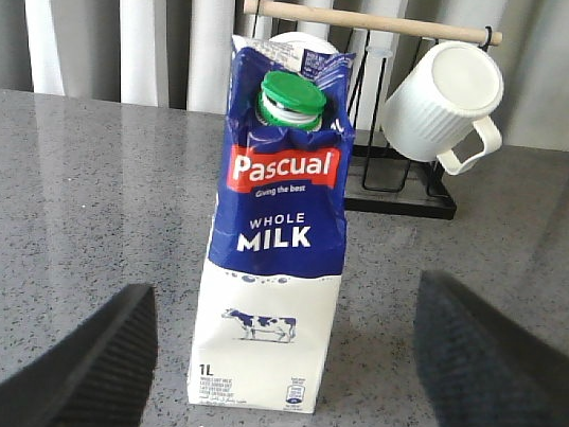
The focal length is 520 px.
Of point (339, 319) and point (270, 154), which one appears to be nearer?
point (270, 154)

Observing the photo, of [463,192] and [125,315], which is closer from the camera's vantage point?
[125,315]

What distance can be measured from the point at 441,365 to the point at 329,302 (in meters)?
0.166

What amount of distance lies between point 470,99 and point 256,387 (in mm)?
288

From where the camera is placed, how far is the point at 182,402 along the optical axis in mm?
316

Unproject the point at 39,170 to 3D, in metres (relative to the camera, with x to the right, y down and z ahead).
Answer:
(-0.235, -0.042, 0.508)

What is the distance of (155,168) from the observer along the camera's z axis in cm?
53.6

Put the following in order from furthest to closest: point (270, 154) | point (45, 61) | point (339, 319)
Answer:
point (45, 61), point (339, 319), point (270, 154)

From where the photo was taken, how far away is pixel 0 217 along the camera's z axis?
0.440m

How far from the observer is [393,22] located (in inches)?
18.44

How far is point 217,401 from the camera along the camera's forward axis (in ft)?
1.016

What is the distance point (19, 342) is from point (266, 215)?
203mm

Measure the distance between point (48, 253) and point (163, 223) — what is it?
9.3 centimetres

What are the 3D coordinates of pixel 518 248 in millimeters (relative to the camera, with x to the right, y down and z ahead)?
(224, 33, 497)

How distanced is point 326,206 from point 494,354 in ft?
0.541

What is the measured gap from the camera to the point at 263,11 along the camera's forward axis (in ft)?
1.514

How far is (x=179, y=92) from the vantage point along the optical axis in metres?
0.680

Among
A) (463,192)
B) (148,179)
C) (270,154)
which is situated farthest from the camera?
(463,192)

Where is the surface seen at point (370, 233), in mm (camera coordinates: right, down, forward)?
(80, 19, 485)

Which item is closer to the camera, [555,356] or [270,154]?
[555,356]

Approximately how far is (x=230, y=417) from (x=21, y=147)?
14.81 inches

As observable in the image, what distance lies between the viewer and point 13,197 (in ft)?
1.525

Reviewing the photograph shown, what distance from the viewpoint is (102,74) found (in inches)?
26.43
